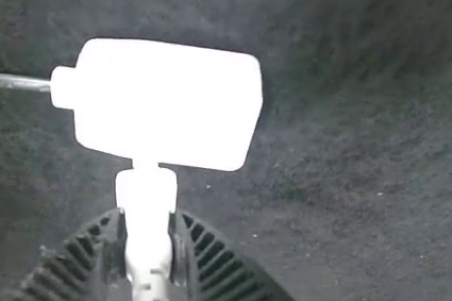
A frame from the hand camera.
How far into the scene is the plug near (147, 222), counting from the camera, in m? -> Approx. 0.128 meters
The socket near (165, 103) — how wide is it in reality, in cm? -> Approx. 3.2 centimeters
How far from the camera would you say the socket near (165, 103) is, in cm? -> Approx. 12.7 centimeters
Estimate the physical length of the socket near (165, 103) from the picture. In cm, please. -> Approx. 5.8 centimeters
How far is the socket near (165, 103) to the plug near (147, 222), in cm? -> Approx. 3.2 centimeters
